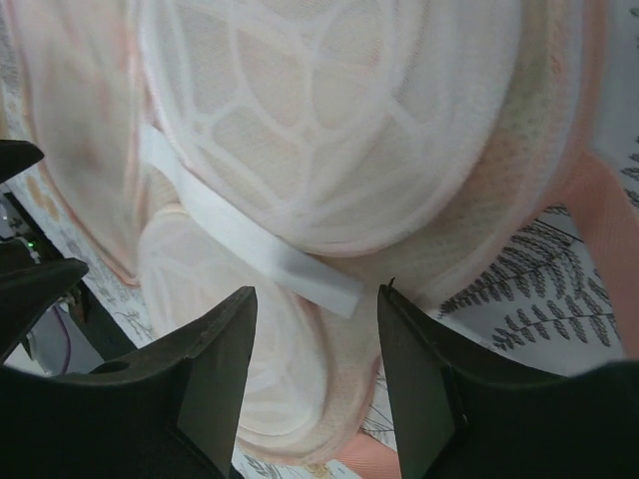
In this picture, how far from the camera is point (291, 293), in m? Return JSON. -> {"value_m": 0.170}
Hey, which is nearer the camera, point (292, 453) or point (553, 207)? Return JSON. -> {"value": "point (553, 207)"}
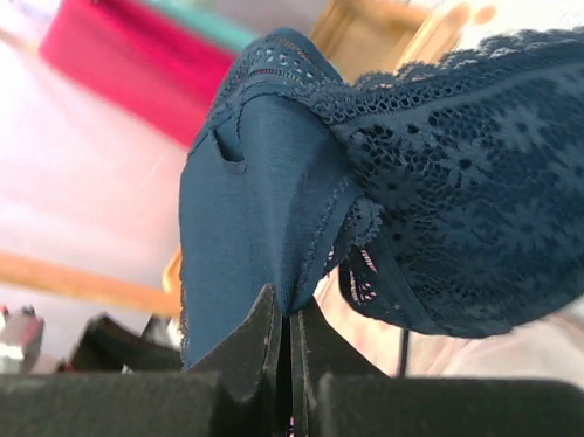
In this picture, how far from the camera is point (177, 224), in m? Return JSON. -> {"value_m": 0.839}
Hey, which is nearer the camera, point (384, 259) or point (94, 116)? Return JSON. -> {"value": "point (384, 259)"}
